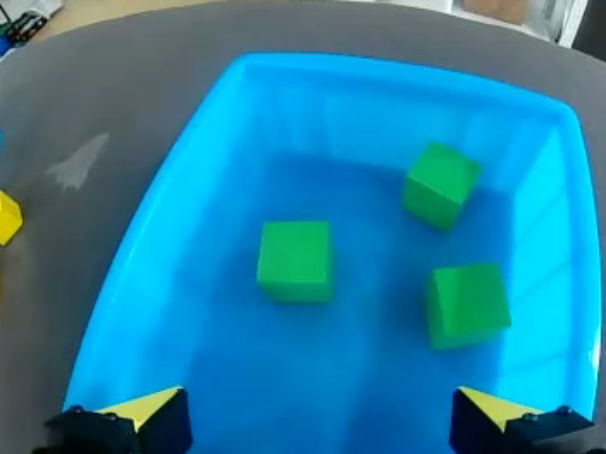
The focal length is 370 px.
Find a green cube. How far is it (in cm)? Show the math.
Location: (296, 253)
Opposite edges: (259, 262), (331, 262)
Size in pixels = 331 - 259 = 72 px
Physical size ≈ 3.1 cm
Depth = focal length × physical size / size in pixels = 370 × 3.1 / 72 = 15.9 cm
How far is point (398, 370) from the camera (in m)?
0.162
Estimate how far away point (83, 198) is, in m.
0.230
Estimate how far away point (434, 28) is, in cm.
26.8
